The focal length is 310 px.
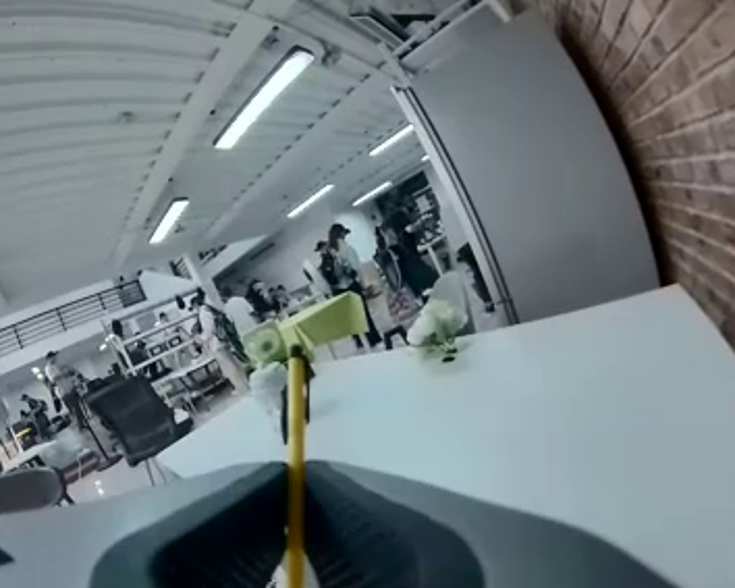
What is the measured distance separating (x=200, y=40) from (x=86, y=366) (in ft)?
13.369

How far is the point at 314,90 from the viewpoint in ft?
9.731

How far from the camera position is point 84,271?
10.279 ft

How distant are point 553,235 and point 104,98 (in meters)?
2.737

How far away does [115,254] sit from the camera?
11.021 feet

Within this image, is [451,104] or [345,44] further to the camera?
[345,44]

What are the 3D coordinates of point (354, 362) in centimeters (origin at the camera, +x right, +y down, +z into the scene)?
(-3.8, 20.9, 95.3)

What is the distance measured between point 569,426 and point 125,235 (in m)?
4.644

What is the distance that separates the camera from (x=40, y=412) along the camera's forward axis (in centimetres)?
266.7

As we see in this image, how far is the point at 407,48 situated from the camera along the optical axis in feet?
4.768

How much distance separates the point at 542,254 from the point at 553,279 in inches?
3.52

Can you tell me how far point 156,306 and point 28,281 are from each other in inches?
74.09

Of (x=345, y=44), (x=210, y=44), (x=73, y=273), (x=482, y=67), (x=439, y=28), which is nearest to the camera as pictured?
(x=482, y=67)

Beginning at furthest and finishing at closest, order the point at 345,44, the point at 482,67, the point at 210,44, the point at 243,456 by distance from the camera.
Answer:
the point at 345,44, the point at 210,44, the point at 482,67, the point at 243,456

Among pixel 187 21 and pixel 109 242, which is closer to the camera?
pixel 187 21

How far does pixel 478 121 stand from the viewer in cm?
96.0

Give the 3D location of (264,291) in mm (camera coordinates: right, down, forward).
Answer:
(-1361, -32, 4038)

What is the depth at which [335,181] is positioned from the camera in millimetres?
4194

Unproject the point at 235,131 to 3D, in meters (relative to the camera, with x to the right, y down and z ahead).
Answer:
(-1.077, -1.413, 2.372)

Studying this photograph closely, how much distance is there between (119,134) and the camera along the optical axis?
1929 mm

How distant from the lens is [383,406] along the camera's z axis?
607mm

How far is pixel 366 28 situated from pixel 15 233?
3.900 metres
